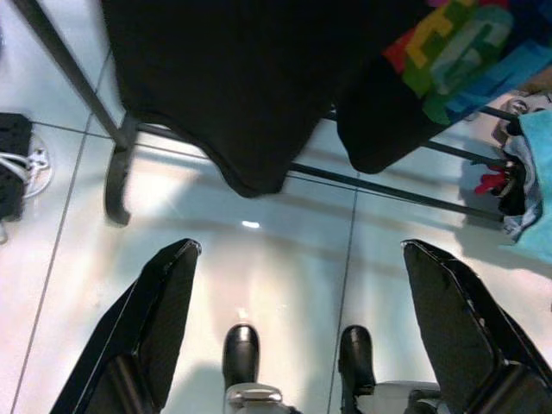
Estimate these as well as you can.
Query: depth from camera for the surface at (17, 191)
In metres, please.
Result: 0.593 m.
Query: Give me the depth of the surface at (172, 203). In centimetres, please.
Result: 66.5 cm.
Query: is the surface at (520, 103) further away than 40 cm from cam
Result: Yes.
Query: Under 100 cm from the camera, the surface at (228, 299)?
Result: Yes.
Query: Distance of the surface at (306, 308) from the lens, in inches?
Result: 27.2 in.
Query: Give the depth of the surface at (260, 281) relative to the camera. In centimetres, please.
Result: 68.0 cm.
